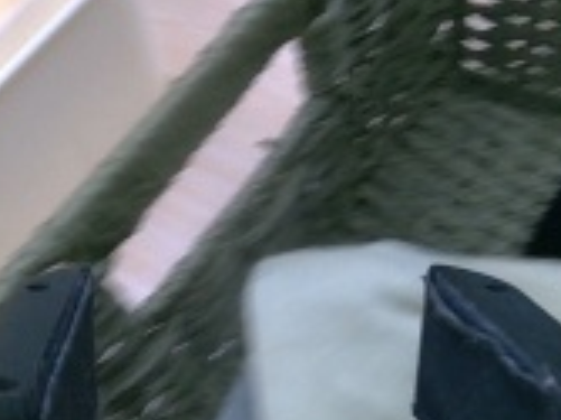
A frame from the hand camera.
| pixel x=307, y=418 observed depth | 16 centimeters |
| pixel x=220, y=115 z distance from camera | 17 centimeters |
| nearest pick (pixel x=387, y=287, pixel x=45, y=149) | Pixel x=387, y=287 |
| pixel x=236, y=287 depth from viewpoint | 21 centimeters |
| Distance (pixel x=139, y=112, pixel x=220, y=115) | 14 centimeters |
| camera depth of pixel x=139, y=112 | 30 centimeters |
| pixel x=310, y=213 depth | 24 centimeters |
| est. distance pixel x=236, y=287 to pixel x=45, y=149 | 10 centimeters |
